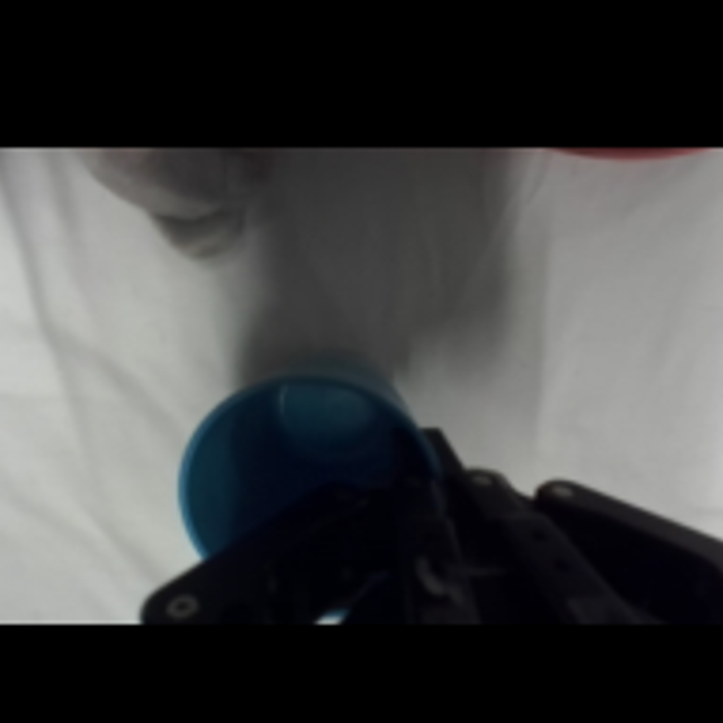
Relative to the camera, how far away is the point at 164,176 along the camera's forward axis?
0.469 ft

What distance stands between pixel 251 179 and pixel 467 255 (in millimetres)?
94

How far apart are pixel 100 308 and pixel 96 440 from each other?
0.213ft

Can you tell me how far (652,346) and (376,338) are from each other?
12.7 cm

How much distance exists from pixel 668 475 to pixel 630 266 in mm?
112

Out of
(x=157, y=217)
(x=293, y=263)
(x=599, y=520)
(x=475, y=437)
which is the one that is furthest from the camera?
(x=475, y=437)

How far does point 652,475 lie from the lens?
23.7cm

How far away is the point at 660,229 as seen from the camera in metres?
0.202

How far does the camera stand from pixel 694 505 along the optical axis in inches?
9.60

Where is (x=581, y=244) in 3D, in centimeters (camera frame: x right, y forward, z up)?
(9.2, 20.1, 4.9)

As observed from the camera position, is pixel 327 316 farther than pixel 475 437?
No

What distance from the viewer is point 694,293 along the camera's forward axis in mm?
211

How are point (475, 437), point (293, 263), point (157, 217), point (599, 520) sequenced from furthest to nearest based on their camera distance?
point (475, 437) → point (293, 263) → point (157, 217) → point (599, 520)

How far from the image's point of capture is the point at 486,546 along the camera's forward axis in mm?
97

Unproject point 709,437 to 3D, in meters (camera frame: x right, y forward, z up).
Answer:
(0.172, 0.233, -0.038)

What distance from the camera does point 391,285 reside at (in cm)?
20.0

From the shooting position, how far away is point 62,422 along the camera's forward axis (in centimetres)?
20.8

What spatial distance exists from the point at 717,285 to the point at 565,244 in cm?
7.2

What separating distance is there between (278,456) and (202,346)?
0.061 metres

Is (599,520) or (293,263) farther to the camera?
(293,263)

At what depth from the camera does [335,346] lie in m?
0.206

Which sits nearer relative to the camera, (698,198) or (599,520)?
(599,520)

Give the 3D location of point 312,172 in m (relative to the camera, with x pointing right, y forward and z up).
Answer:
(-0.020, 0.186, 0.075)
